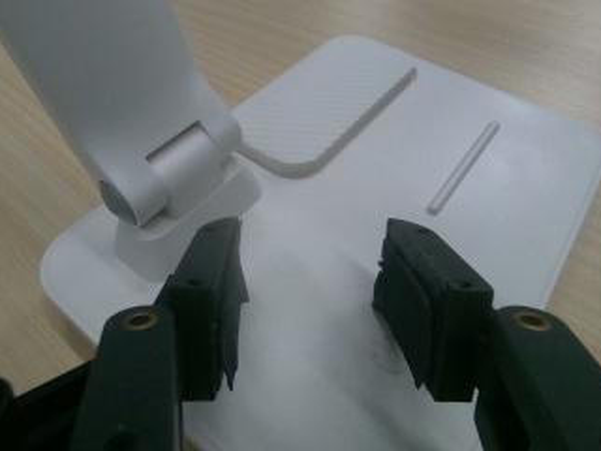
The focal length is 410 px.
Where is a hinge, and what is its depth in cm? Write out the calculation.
Position in the image: (158, 177)
Opposite edges: (110, 209), (224, 152)
Size in the image = √((224 − 110)² + (209 − 152)²) = 127 px
True size ≈ 3.3 cm
Depth = focal length × true size ÷ size in the image = 410 × 3.3 ÷ 127 = 10.7 cm
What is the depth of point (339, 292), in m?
0.112
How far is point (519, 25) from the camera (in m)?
0.235
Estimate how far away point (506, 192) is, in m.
0.134
